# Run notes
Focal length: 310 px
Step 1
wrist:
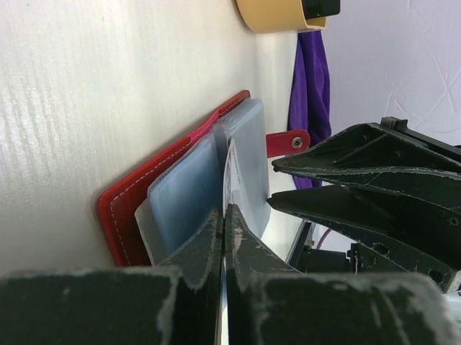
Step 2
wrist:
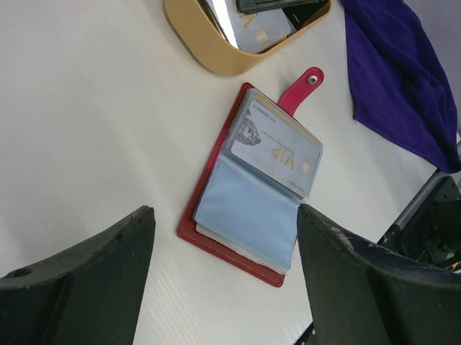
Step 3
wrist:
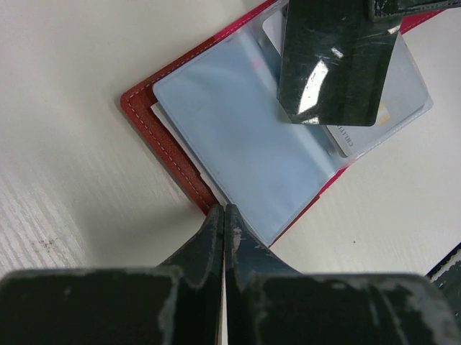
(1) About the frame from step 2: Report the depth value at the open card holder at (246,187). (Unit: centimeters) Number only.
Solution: 26
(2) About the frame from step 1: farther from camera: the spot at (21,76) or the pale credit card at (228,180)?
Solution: pale credit card at (228,180)
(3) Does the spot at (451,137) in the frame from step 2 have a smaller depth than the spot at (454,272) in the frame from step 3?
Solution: no
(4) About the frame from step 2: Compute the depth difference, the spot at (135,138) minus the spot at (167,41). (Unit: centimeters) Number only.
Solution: -3
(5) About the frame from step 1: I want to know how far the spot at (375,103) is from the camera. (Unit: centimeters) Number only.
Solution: 64
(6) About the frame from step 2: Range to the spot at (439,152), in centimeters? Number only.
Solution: 47
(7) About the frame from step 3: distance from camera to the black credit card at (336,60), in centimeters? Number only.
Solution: 15
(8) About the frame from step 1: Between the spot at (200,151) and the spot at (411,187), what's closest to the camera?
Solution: spot at (200,151)
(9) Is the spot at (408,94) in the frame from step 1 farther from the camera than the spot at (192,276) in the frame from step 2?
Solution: yes
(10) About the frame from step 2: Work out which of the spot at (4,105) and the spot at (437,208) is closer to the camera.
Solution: spot at (4,105)
